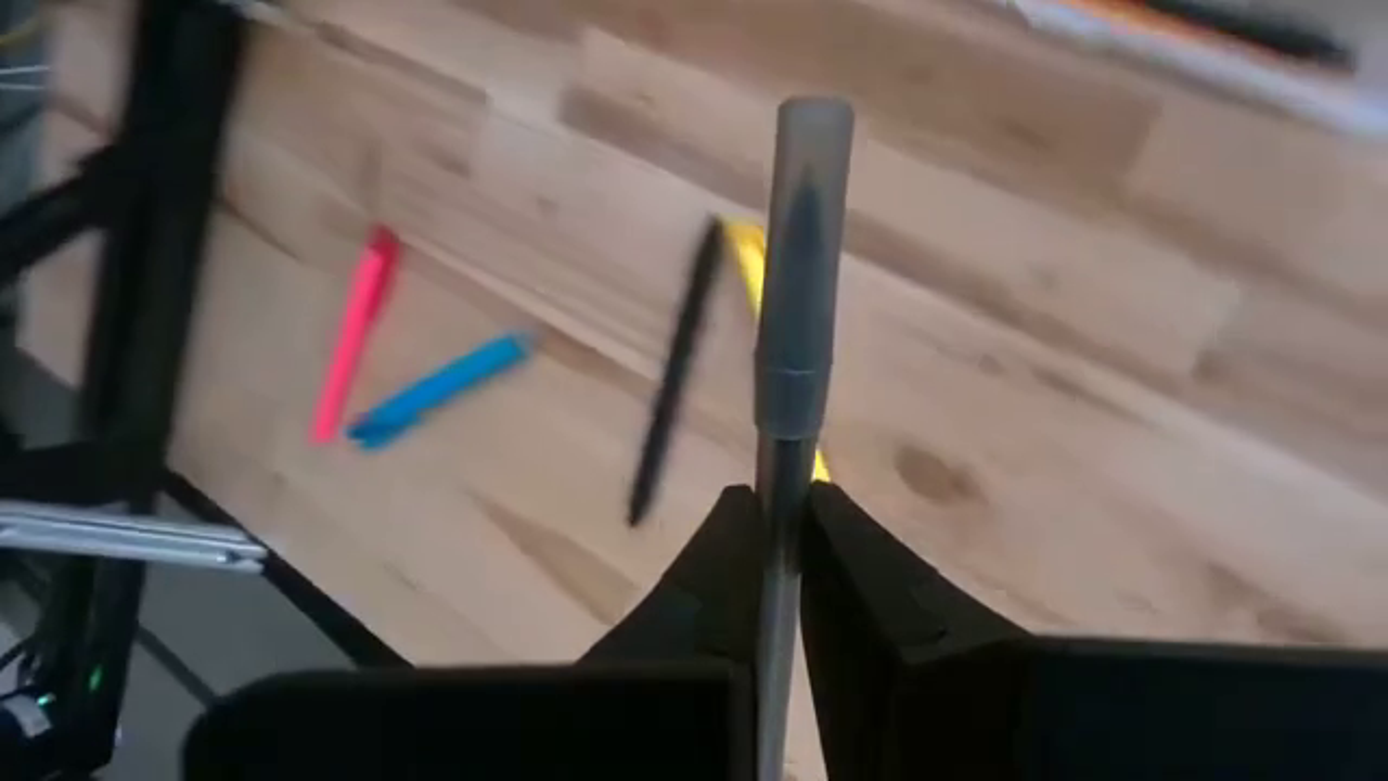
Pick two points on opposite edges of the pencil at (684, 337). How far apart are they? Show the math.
Actual size ≈ 14.5 cm
Opposite edges: (633, 526), (717, 221)
Size in pixels = √((717 − 633)² + (526 − 221)²) = 316 px
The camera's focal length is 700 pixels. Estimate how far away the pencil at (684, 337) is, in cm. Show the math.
Depth = focal length × actual size ÷ size in pixels = 700 × 14.5 ÷ 316 = 32.1 cm
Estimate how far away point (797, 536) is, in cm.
9.0
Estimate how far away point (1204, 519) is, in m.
0.241
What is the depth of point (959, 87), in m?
0.256
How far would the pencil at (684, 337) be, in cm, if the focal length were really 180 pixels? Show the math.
Depth = focal length × actual size ÷ size in pixels = 180 × 14.5 ÷ 316 = 8.3 cm
